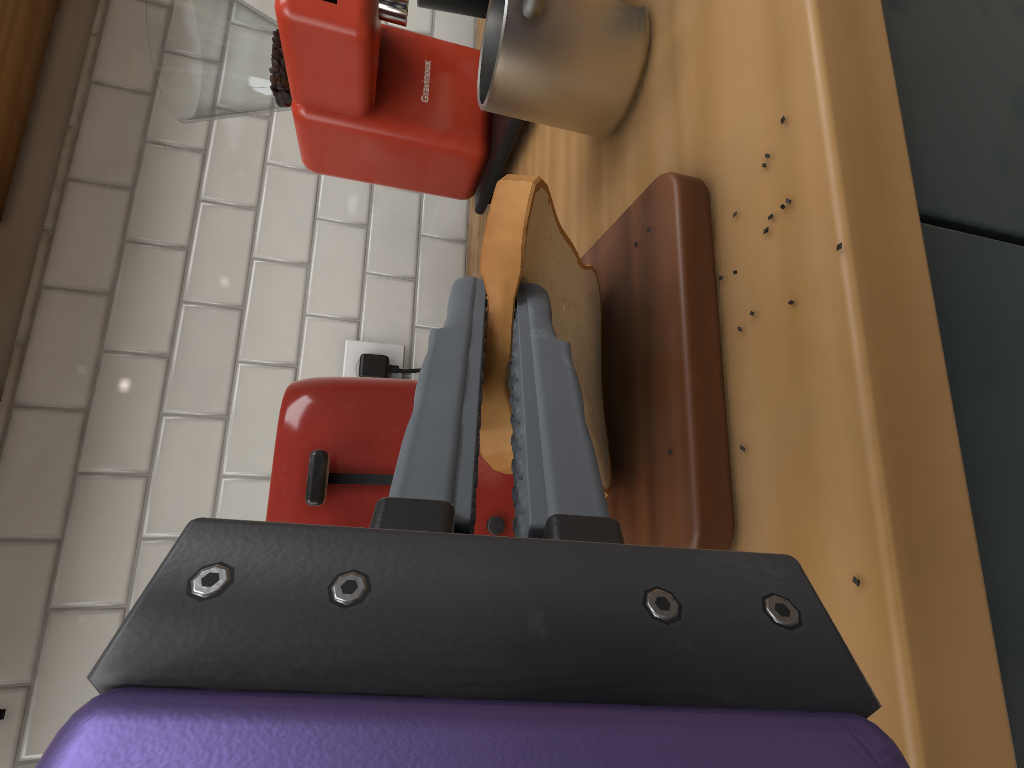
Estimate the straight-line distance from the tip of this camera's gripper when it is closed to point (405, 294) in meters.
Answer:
0.604

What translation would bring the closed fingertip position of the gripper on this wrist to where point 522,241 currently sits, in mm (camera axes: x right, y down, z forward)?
(8, -16, -16)

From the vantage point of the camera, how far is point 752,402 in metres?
0.171

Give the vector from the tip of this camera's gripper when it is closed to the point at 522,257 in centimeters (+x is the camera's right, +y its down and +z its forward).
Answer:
(0.8, -1.1, -1.6)

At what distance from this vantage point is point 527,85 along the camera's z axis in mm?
260

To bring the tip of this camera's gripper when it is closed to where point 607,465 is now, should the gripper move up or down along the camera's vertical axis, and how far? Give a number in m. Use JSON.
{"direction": "down", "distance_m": 0.064}

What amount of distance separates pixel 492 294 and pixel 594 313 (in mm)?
100

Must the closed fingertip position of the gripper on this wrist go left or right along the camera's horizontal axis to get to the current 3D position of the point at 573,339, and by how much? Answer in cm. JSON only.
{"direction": "right", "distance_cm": 3.1}

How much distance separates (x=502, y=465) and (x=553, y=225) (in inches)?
3.68

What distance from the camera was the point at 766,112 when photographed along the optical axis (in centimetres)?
17.5

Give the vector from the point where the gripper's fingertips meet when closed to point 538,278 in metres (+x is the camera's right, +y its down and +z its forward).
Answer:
(0.014, -0.011, 0.012)

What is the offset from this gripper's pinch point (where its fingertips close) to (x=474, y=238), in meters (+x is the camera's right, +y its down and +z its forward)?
(-0.052, -0.191, 0.565)

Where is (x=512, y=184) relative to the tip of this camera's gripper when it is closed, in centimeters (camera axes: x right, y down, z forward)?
(0.5, -3.6, -1.1)

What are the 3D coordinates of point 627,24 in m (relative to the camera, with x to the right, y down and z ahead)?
(0.061, -0.189, 0.255)

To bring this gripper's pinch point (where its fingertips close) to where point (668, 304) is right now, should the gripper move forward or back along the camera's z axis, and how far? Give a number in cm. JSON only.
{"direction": "forward", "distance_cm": 2.8}

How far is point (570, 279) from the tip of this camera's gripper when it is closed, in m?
0.050

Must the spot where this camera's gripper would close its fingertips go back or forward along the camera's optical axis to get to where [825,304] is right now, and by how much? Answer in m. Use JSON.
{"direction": "back", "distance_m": 0.020}

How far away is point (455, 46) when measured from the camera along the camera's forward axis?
0.540m

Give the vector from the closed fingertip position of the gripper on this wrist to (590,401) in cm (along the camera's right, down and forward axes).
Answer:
(3.9, 3.5, 4.9)

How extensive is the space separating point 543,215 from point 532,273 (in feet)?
0.066
